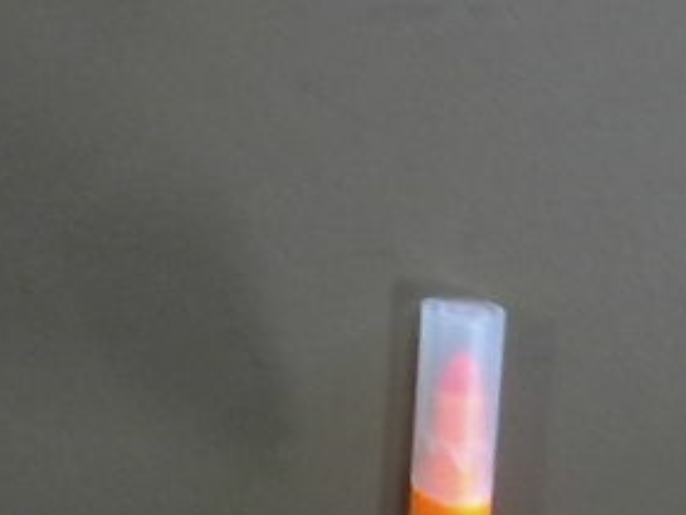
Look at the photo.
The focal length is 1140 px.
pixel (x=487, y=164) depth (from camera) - 8.5 in
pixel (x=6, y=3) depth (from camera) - 8.0 in
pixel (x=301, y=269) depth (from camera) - 8.6 in
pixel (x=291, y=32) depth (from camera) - 8.2 in
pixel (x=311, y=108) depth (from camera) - 8.3 in
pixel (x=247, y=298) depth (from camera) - 8.6 in
